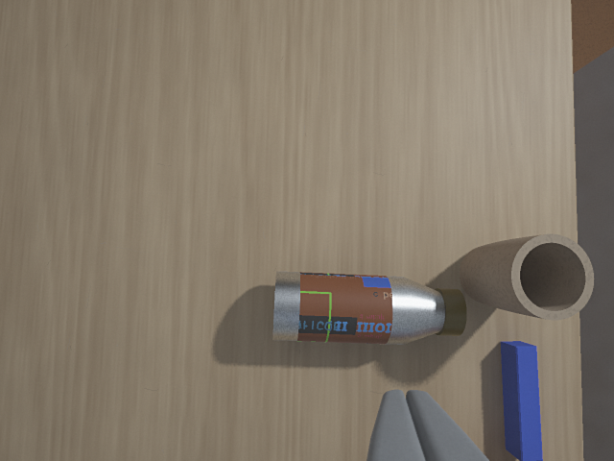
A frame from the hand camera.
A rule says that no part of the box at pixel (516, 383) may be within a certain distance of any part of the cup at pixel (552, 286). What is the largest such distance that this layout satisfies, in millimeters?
25
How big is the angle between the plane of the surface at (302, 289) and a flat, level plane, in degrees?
32
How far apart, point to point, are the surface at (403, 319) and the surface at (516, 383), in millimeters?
95
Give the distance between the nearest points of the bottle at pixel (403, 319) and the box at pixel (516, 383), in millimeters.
40
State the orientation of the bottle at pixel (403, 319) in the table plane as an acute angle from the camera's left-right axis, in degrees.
3
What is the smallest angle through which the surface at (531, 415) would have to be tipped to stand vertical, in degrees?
90
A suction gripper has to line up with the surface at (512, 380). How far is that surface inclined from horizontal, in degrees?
89
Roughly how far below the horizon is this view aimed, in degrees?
84
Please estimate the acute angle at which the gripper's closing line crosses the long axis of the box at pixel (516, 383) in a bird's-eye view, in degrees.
89
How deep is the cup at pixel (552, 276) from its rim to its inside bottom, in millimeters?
67
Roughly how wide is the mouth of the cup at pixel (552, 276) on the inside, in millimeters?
37
